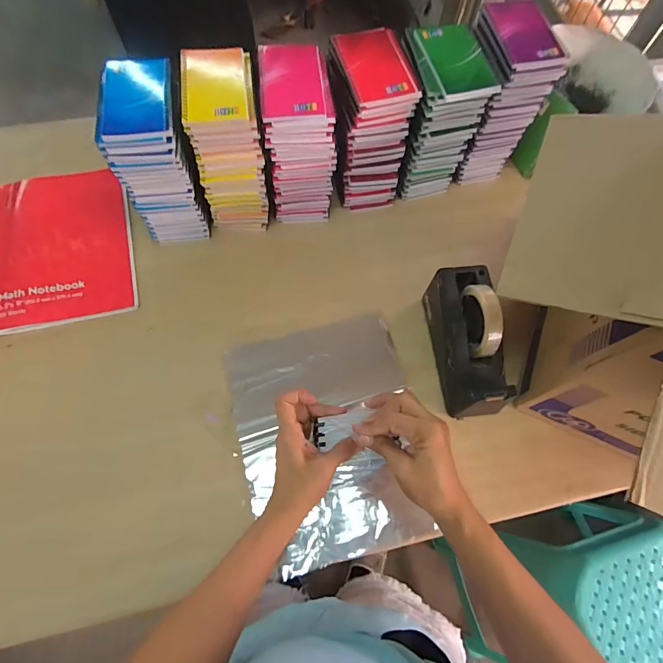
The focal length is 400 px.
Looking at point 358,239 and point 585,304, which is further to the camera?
point 358,239

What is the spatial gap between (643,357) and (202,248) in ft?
2.12

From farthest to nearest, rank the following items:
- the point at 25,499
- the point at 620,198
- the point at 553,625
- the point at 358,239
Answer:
the point at 358,239, the point at 25,499, the point at 620,198, the point at 553,625

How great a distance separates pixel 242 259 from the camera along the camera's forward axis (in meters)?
0.73

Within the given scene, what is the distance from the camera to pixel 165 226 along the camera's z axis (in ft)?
2.23

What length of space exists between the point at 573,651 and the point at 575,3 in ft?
5.87

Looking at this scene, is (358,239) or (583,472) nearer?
(583,472)

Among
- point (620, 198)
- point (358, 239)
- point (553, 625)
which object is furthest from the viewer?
point (358, 239)

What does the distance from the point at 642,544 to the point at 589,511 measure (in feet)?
1.86

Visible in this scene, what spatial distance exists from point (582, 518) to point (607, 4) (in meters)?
1.64

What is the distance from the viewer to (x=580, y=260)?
0.40 m

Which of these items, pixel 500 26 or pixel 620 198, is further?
pixel 500 26

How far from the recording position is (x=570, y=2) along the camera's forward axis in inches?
53.07

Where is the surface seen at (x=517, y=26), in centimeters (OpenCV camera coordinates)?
(27.6, -45.2, 59.4)

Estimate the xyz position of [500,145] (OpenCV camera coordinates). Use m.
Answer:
(0.310, -0.341, 0.733)

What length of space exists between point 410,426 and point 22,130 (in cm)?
92.1

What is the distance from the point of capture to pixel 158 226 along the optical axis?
2.219 feet

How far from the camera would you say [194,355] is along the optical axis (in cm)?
71.0

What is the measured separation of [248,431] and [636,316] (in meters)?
0.48

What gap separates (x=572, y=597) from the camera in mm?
800

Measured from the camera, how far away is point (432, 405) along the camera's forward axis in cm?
63.1

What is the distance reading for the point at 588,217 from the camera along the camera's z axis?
0.41 meters

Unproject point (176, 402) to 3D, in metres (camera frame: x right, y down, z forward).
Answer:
(-0.268, 0.122, 0.693)
